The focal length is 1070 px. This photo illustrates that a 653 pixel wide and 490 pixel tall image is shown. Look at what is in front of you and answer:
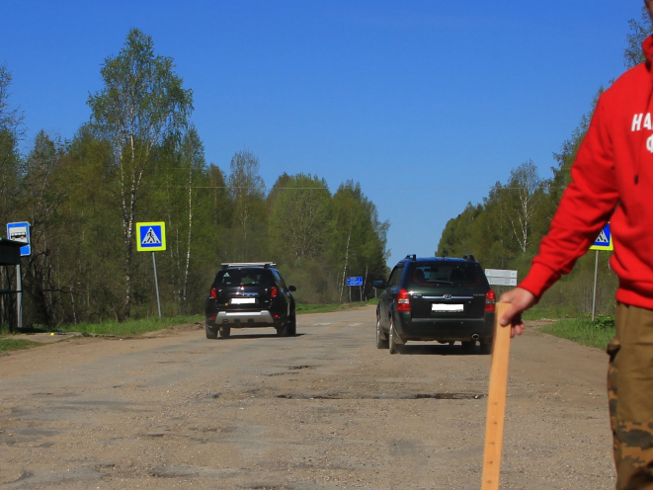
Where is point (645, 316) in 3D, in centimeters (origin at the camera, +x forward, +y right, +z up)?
(329, 98, -22)

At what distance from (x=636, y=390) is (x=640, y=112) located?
0.86 meters

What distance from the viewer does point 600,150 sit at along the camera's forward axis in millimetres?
3499

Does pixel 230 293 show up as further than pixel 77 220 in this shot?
No

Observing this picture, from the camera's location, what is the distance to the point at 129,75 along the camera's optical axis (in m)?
55.8

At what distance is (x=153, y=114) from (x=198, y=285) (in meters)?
15.8

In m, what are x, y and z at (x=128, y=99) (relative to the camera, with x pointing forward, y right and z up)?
(55.61, -10.08, 7.37)

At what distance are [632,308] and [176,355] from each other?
51.5 feet

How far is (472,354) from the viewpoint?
1840 centimetres

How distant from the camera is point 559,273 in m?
3.57

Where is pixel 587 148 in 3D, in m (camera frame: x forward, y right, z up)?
(3.58, 0.86, 0.31)

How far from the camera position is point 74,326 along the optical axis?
1288 inches

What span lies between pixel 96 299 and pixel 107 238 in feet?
29.4

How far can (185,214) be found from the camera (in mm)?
62205

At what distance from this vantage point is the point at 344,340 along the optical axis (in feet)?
77.6

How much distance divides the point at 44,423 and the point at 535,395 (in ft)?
17.4

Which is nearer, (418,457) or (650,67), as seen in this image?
(650,67)

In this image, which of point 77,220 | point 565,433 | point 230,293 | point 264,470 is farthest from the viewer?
point 77,220

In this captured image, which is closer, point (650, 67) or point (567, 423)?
point (650, 67)

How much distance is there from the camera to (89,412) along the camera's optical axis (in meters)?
9.76

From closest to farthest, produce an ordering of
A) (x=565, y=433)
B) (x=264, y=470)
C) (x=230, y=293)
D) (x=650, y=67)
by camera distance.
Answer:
1. (x=650, y=67)
2. (x=264, y=470)
3. (x=565, y=433)
4. (x=230, y=293)

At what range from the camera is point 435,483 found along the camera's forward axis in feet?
20.9

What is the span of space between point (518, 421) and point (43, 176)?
4028 centimetres
